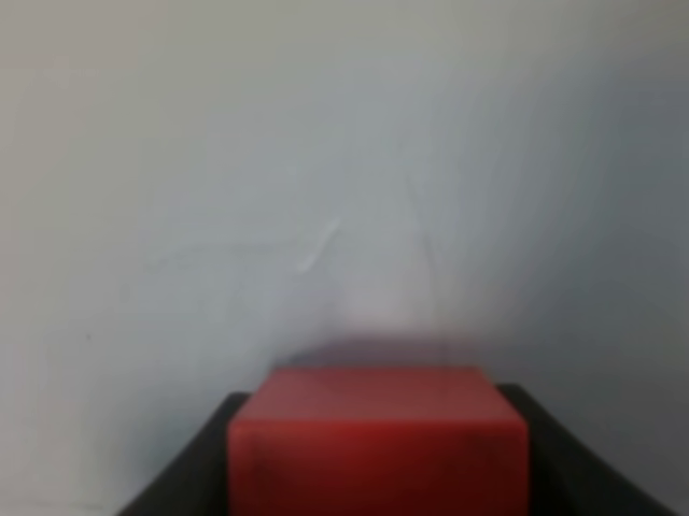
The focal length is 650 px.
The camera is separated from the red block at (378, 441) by 4.1 inches.
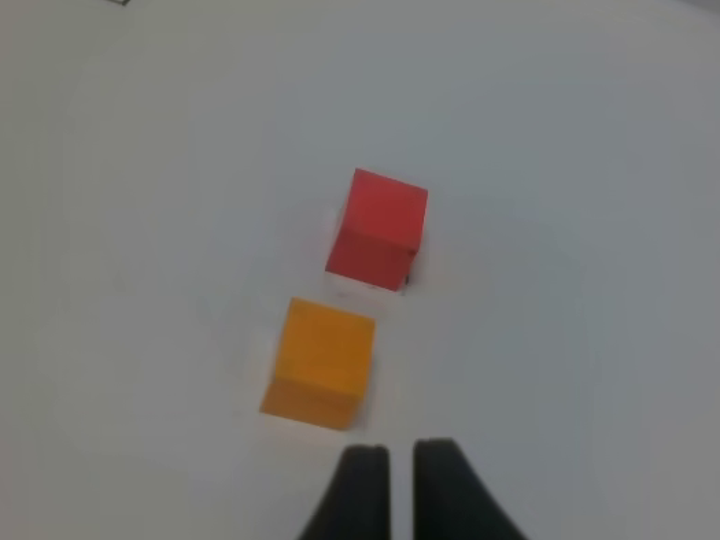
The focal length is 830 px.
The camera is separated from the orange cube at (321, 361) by 13.9 inches.
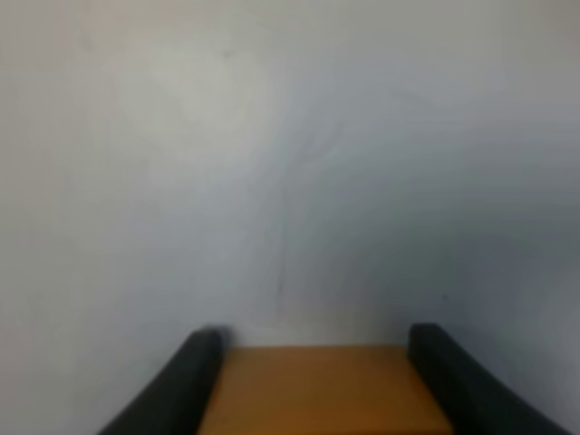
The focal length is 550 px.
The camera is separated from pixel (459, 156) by 4.8 inches.
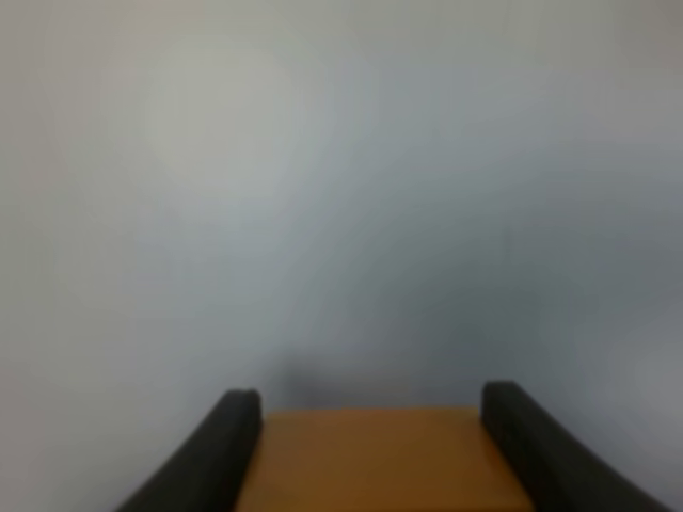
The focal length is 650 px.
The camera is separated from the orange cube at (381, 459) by 4.4 inches.
